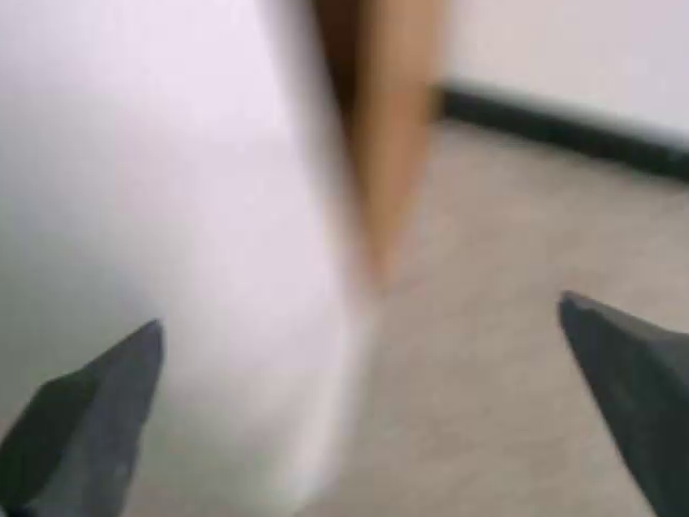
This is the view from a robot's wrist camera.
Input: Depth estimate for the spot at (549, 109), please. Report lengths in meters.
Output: 0.754 m.
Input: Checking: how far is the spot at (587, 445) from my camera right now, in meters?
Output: 0.507 m.
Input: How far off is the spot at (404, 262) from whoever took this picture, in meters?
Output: 0.642 m.
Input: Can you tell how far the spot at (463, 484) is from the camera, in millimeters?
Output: 477 mm.
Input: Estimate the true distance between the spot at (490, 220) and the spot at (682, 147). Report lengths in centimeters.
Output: 28.0 cm.
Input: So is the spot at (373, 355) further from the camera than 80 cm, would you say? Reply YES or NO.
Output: NO.
